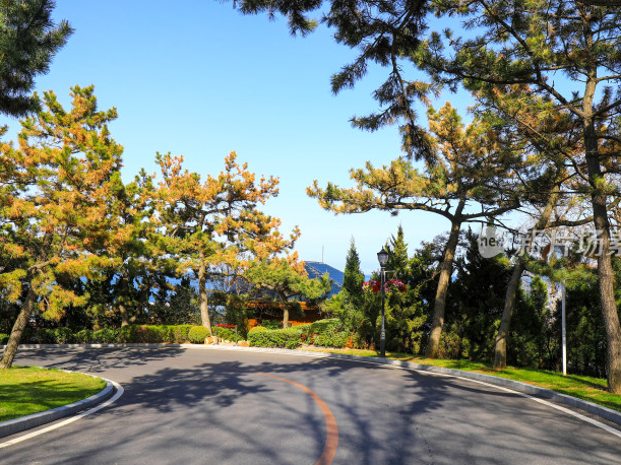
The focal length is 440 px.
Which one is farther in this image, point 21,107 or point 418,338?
point 418,338

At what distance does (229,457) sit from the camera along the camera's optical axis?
476 cm

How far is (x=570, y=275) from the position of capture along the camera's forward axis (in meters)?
10.9

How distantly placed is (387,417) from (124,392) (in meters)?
5.80

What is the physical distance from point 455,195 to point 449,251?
2.26 m

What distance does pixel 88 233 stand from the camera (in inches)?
562

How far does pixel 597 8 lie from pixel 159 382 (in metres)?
13.5

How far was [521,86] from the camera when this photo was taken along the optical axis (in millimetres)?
13322

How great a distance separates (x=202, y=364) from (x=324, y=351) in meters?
6.58

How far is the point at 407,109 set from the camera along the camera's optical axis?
7.89 m

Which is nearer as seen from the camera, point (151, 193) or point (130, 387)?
point (130, 387)

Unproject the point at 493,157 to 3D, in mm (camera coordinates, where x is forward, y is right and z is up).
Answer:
(15433, 6356, 2587)

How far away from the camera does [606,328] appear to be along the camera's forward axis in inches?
400

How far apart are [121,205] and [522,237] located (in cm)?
1480

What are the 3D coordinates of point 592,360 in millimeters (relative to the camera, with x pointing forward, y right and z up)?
(14089, 8968, -4116)

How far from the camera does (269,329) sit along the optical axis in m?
23.4

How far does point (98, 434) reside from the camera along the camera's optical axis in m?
5.74

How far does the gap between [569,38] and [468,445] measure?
9848 mm

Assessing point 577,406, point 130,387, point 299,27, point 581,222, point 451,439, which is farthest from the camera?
point 581,222

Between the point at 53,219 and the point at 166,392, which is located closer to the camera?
the point at 166,392

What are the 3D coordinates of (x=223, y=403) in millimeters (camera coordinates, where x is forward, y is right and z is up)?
(7905, -1616, -3163)

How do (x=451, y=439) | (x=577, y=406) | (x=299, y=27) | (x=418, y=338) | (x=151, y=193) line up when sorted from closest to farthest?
(x=451, y=439)
(x=299, y=27)
(x=577, y=406)
(x=418, y=338)
(x=151, y=193)

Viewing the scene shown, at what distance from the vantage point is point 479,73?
32.3ft
